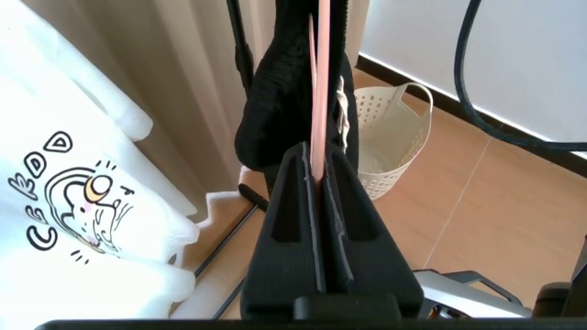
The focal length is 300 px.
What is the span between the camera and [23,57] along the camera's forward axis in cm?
36.0

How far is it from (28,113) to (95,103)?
11.8 centimetres

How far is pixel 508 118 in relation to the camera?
4.330ft

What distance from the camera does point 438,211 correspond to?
1248 millimetres

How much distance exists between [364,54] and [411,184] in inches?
28.01

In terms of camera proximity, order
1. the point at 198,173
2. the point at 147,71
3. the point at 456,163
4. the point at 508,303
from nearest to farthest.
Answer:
the point at 147,71
the point at 508,303
the point at 198,173
the point at 456,163

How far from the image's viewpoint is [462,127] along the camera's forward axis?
4.830 ft

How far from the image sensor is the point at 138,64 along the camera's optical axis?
0.640m

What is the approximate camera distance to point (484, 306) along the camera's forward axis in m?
0.806

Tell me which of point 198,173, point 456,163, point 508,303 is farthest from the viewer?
point 456,163

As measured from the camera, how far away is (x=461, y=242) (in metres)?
1.178

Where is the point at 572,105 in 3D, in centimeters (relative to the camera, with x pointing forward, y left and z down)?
(113.1, -107.3, -21.8)

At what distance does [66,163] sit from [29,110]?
90mm

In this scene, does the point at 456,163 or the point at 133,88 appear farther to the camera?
the point at 456,163

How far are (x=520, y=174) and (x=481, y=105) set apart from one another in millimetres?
353

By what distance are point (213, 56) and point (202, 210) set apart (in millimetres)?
619

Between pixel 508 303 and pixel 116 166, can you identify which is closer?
pixel 116 166

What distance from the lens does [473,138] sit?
4.718 feet

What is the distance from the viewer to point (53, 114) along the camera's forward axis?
396 millimetres

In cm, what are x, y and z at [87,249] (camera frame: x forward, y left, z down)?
(43.1, 30.0, 12.8)

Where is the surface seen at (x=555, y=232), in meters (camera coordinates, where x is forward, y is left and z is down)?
(1.192, -1.065, 0.282)

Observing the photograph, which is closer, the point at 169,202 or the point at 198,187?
the point at 169,202

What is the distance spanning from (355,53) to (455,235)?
969 mm
